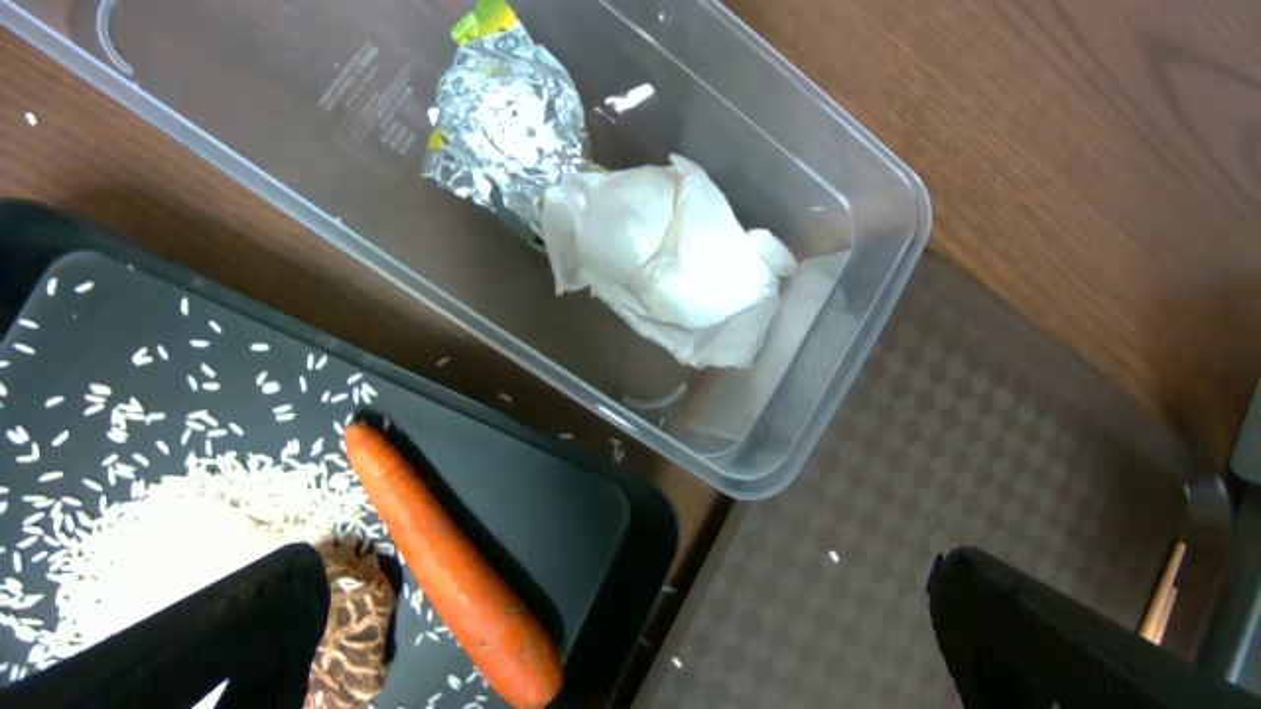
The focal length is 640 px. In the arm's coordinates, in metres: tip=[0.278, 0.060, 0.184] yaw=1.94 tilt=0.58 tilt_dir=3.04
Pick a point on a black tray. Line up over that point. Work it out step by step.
Black tray: pixel (532, 493)
Where the gripper would land: (507, 452)
Error right in the picture ≈ 0.012 m
Error up in the picture ≈ -0.017 m
Picture right, in the arm's axes = (cos(yaw), sin(yaw)) = (cos(1.94), sin(1.94)) = (-0.361, 0.933)
Picture up, in the arm's axes = (-sin(yaw), cos(yaw)) = (-0.933, -0.361)
Move = error right * picture right + error up * picture up = 0.012 * (-0.361, 0.933) + (-0.017) * (-0.933, -0.361) = (0.012, 0.017) m
New position = tip + move = (0.278, 0.060) + (0.012, 0.017) = (0.290, 0.077) m
Distance to move = sqrt(0.012^2 + 0.017^2) = 0.021 m
Already lined up (within 0.02 m)? 0.021 >= 0.02, so no
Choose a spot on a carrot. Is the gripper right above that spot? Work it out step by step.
Carrot: pixel (505, 641)
Where the gripper would land: (507, 452)
Error right in the picture ≈ -0.002 m
Error up in the picture ≈ -0.071 m
Picture right, in the arm's axes = (cos(yaw), sin(yaw)) = (cos(1.94), sin(1.94)) = (-0.361, 0.933)
Picture up, in the arm's axes = (-sin(yaw), cos(yaw)) = (-0.933, -0.361)
Move = error right * picture right + error up * picture up = -0.002 * (-0.361, 0.933) + (-0.071) * (-0.933, -0.361) = (0.067, 0.024) m
New position = tip + move = (0.278, 0.060) + (0.067, 0.024) = (0.345, 0.084) m
Distance to move = sqrt(0.067^2 + 0.024^2) = 0.071 m
Lined up (within 0.02 m)? 0.071 >= 0.02, so no
